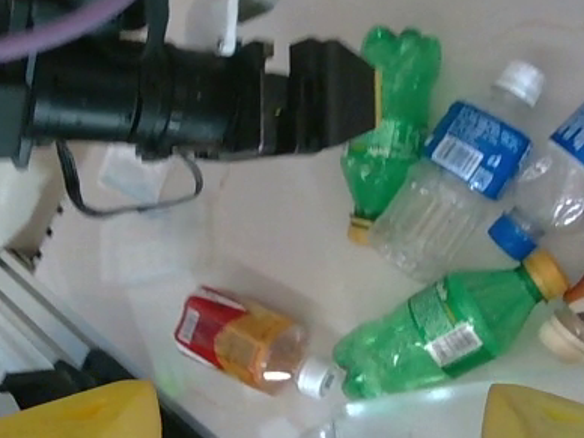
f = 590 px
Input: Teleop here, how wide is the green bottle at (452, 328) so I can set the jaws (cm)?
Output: 6.0
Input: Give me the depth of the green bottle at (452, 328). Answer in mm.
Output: 367
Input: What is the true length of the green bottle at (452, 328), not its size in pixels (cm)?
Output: 15.8
